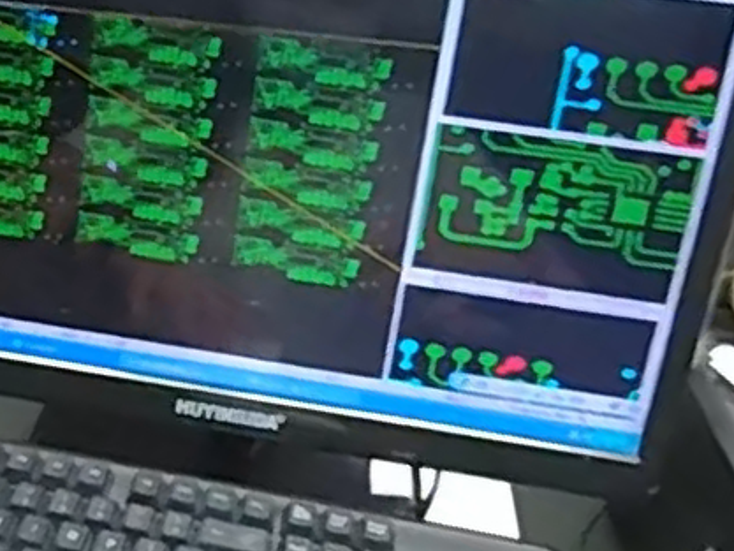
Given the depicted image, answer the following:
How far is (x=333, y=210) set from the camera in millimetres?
502

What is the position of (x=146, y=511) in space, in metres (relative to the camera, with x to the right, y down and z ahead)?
(-0.110, 0.118, 0.508)

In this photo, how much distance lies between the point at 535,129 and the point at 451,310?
0.098m

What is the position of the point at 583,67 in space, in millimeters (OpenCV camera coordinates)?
(95, -95, 481)

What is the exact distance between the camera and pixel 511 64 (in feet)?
1.579

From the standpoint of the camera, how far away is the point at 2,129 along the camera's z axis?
0.483 m

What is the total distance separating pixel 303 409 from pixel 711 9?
0.881ft

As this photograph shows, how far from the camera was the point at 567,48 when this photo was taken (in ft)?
1.567

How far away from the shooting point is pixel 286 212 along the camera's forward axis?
0.502m

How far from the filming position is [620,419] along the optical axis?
1.784ft

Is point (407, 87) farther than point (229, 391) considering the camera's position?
No

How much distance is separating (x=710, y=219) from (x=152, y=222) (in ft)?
0.861

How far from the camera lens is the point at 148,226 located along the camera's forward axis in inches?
19.82

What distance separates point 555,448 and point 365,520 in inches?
4.07

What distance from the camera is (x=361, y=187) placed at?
1.635ft

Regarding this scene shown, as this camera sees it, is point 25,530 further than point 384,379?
No

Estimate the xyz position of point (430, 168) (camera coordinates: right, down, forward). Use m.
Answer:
(0.028, -0.051, 0.495)

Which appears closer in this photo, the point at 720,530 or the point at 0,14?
the point at 0,14

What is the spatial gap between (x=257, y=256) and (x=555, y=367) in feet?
0.513

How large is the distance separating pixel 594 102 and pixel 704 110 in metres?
0.048

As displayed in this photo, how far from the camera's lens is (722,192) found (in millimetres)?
503
